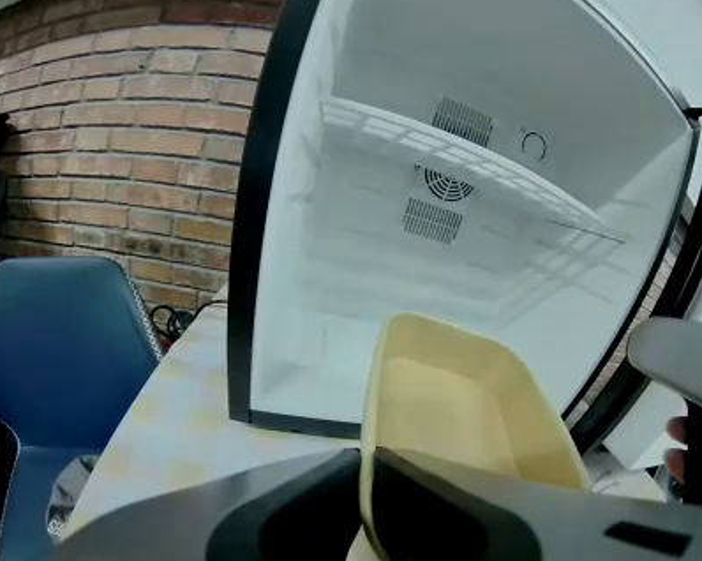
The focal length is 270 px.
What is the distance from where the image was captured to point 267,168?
0.527 ft

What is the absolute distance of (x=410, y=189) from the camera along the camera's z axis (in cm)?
38.2

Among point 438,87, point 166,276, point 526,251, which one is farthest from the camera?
point 166,276

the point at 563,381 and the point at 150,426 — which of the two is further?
the point at 563,381

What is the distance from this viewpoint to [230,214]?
58.5 centimetres

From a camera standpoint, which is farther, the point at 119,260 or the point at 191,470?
the point at 119,260

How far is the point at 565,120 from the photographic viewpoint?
1.025 feet

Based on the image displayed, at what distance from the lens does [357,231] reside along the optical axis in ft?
1.311

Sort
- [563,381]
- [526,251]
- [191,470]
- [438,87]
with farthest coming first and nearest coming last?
[526,251], [438,87], [563,381], [191,470]

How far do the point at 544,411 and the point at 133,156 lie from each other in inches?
32.40

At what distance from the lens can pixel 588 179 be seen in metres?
0.306

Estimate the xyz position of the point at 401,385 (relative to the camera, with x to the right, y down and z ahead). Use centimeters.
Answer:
(3.4, 7.0, 16.8)

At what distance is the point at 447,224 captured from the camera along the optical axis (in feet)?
1.333

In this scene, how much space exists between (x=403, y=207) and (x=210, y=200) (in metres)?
0.439

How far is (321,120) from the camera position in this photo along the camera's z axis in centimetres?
22.7

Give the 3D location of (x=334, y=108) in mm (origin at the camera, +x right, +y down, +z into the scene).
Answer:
(-14, -135, 193)

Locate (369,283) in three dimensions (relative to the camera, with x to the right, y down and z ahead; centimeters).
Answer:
(3.0, 0.4, 43.3)

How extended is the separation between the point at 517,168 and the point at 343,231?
0.817 ft

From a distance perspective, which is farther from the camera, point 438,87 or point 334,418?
point 438,87

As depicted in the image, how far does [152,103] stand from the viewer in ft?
1.551

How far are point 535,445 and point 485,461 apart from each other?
0.112ft

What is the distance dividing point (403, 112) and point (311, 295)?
0.305m

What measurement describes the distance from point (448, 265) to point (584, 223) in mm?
213
